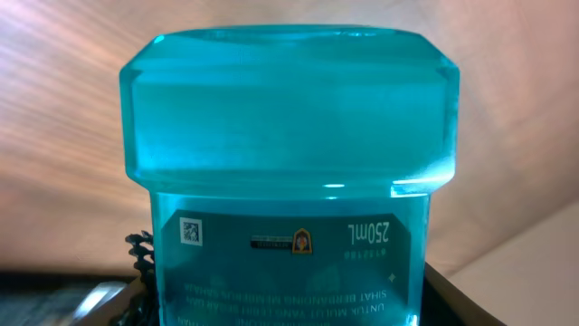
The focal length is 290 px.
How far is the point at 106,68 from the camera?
0.513ft

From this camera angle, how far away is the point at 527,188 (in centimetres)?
52.4

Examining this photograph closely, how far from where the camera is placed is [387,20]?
193mm

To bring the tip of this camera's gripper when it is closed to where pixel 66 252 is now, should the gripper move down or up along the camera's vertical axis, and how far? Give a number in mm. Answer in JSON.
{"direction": "down", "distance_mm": 41}

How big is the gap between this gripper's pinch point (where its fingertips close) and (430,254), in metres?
0.60

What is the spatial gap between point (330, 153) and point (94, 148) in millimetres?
184

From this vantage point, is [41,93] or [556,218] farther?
[556,218]

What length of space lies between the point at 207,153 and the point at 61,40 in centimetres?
13.5

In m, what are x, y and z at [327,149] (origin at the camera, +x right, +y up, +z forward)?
(0.008, 0.003, 0.061)

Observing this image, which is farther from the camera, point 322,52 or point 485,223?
point 485,223

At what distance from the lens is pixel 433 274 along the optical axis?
0.251 ft

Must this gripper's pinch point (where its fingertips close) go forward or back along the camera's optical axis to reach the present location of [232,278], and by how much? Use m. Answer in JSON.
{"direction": "back", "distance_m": 0.033}

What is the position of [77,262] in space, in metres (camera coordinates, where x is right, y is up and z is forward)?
(-0.189, -0.087, 0.258)

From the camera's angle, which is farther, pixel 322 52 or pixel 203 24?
pixel 203 24

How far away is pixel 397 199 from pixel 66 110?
185 mm

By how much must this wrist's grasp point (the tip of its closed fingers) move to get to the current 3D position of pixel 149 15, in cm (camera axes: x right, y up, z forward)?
(-7.0, 10.8, 5.1)

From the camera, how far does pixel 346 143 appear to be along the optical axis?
61mm

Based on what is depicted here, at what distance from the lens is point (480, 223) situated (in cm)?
57.3

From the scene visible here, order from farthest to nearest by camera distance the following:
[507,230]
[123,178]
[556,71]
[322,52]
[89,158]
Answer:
[507,230] > [556,71] > [123,178] > [89,158] > [322,52]

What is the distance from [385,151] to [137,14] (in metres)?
0.14

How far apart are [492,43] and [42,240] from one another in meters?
0.39

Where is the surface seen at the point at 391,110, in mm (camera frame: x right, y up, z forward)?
(21, 11, 61)

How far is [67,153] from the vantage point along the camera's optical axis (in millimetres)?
183

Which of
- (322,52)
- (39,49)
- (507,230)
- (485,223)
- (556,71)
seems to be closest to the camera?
(322,52)

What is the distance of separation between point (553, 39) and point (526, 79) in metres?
0.04

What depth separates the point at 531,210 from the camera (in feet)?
2.08

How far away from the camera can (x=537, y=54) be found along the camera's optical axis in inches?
10.66
